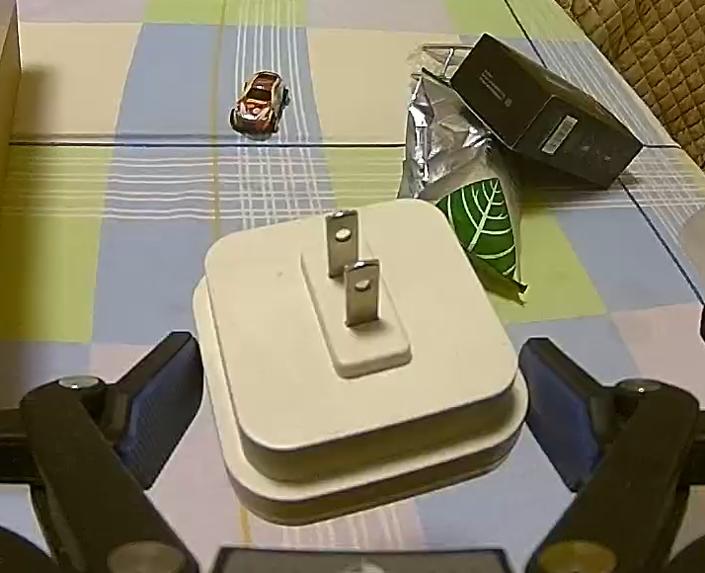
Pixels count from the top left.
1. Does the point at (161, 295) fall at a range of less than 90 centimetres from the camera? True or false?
True.
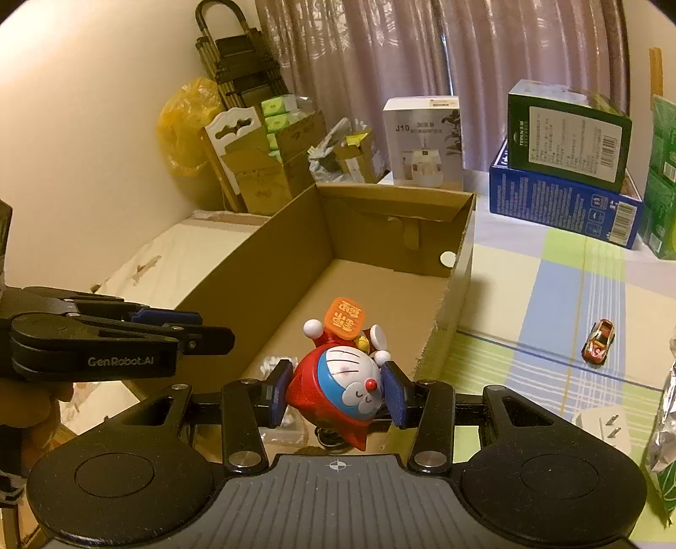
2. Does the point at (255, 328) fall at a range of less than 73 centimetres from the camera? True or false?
True.
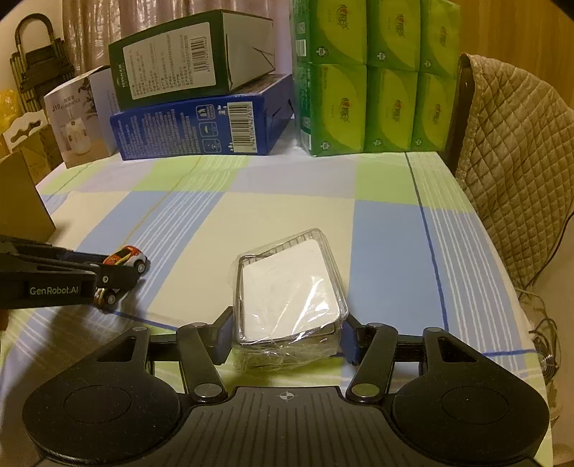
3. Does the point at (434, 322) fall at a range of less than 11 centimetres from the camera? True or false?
False.
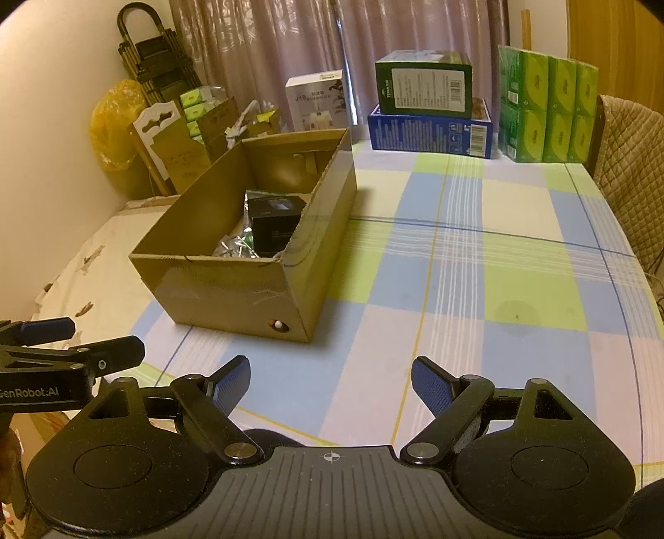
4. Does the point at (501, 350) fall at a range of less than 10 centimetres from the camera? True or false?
False.
